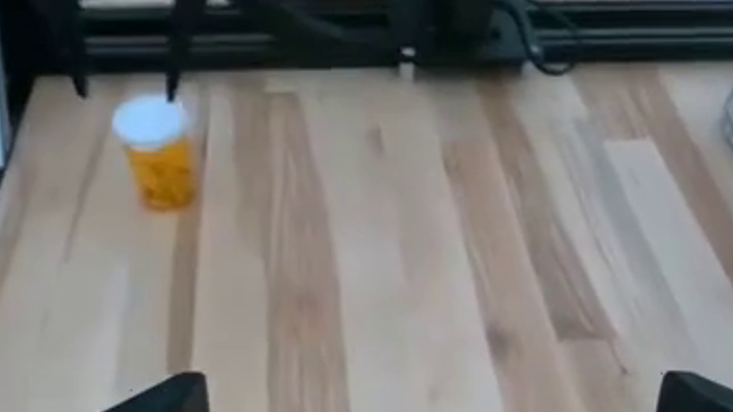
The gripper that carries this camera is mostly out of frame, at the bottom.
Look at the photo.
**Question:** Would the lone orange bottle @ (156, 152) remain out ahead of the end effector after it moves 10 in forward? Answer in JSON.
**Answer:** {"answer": true}

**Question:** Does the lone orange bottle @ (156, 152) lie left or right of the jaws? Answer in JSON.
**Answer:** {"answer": "left"}

